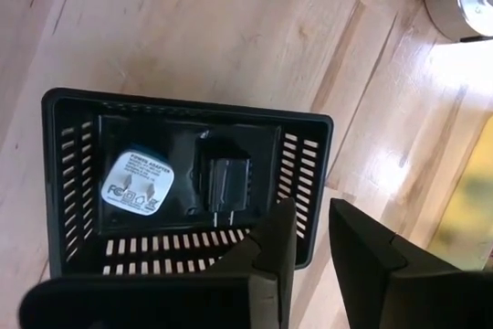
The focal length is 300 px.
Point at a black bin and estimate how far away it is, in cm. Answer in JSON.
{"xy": [107, 241], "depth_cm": 20.1}
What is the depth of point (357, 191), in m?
0.297
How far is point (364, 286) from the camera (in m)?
0.073
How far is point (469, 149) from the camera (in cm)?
35.9
